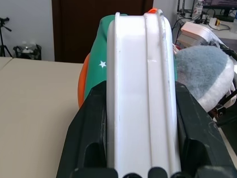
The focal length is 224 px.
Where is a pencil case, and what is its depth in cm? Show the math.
Location: (140, 95)
Edge pixels: (106, 97), (175, 93)
Size in the image = sqrt((175 - 106)**2 + (97 - 93)**2) = 69 px
True size ~ 2.8 cm
Depth = focal length * true size / size in the image = 224 * 2.8 / 69 = 9.1 cm
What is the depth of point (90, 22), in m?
2.178
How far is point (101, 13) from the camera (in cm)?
214.0
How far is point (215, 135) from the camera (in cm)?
7.8
